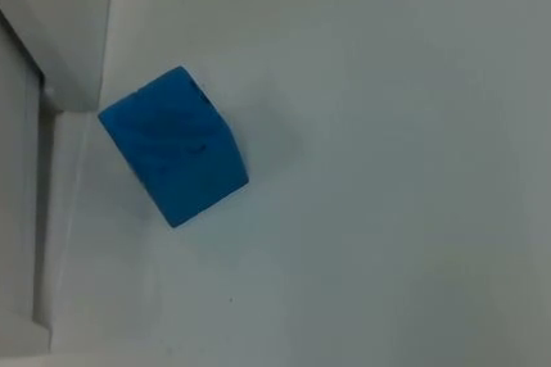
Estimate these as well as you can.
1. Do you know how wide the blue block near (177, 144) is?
The blue block near (177, 144): about 2 in.
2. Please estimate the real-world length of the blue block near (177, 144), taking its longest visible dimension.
I'd put the blue block near (177, 144) at 3 in.
